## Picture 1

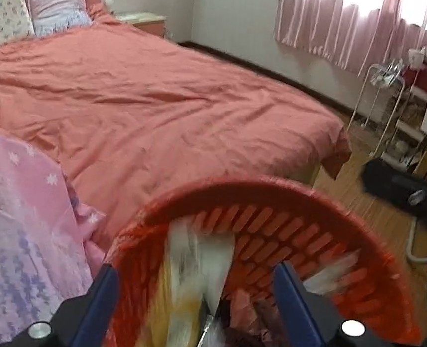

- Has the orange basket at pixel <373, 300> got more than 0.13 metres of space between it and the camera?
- Yes.
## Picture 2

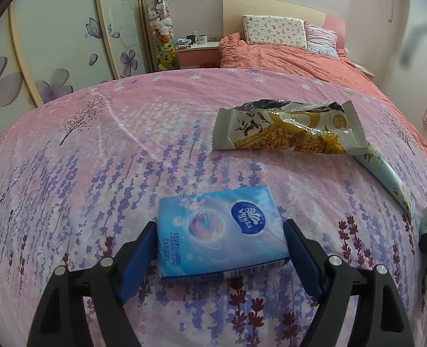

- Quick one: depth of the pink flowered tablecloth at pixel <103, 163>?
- 0.17 metres.
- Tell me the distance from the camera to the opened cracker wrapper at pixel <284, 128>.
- I'd say 0.15 metres.
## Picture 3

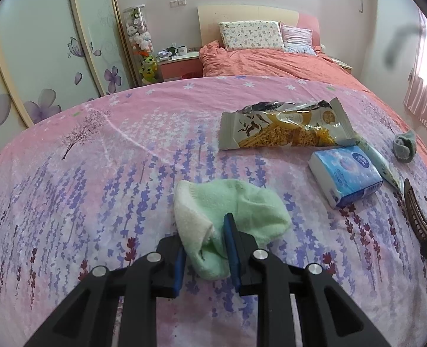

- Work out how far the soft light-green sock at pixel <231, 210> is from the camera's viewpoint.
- Its depth is about 0.12 metres.
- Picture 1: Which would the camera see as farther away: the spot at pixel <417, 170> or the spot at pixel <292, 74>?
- The spot at pixel <292, 74> is further.
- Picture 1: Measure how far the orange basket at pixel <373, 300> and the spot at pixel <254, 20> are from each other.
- It comes to 2.63 metres.
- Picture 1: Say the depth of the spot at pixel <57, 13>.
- Its depth is about 1.64 metres.
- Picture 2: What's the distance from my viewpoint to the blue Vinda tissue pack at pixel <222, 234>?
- 0.10 metres or so.
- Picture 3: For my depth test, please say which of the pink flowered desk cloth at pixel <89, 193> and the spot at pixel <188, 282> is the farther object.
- I'd go with the pink flowered desk cloth at pixel <89, 193>.
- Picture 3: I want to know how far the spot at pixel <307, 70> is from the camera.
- Estimated at 1.15 metres.
